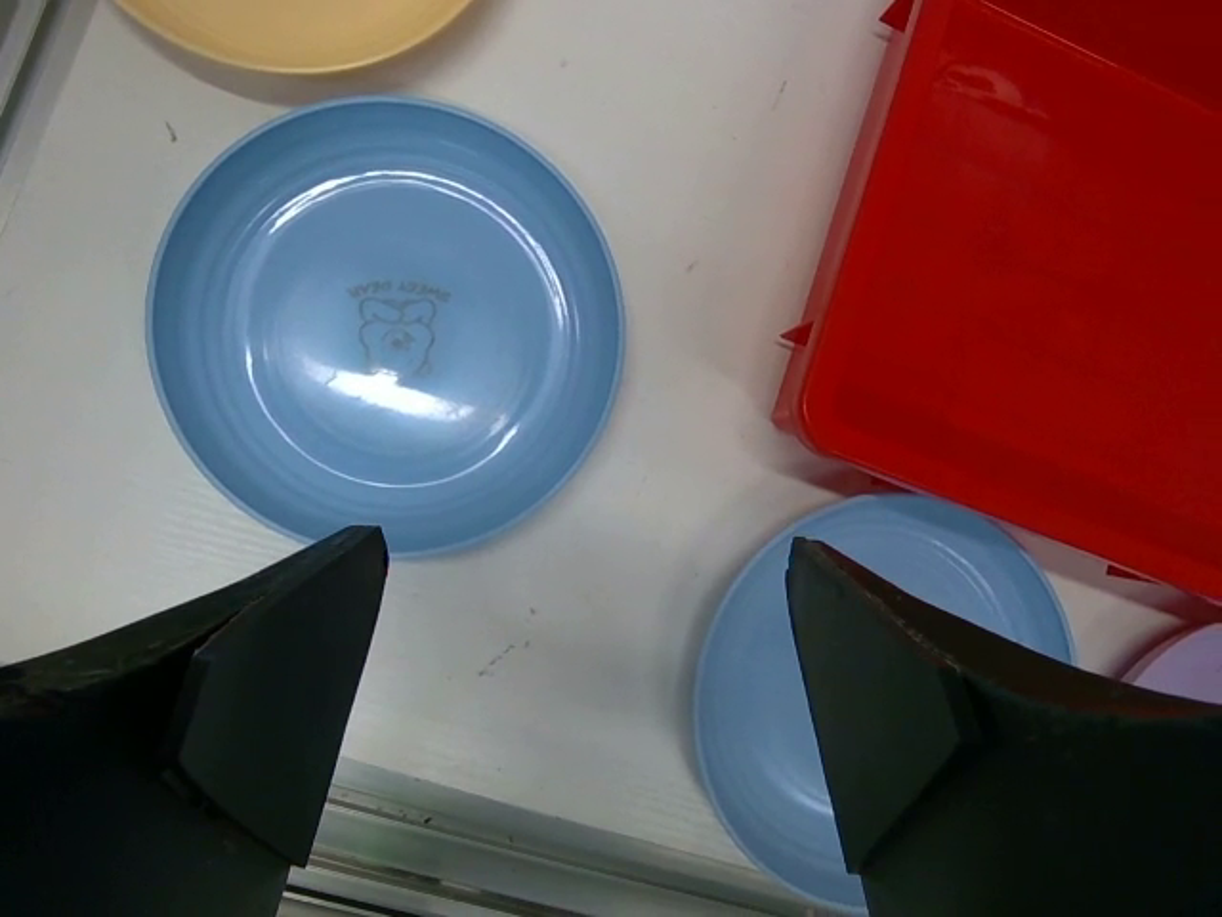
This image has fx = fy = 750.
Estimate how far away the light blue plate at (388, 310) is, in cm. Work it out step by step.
True size ≈ 19.8 cm
Edges: (149, 285), (621, 362)
Size in the image = √((621 − 149)² + (362 − 285)²) = 478 px
Depth = focal length × true size / size in the image = 750 × 19.8 / 478 = 31.1 cm
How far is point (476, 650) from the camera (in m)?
0.347
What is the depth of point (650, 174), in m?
0.364
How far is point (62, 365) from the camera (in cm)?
32.0
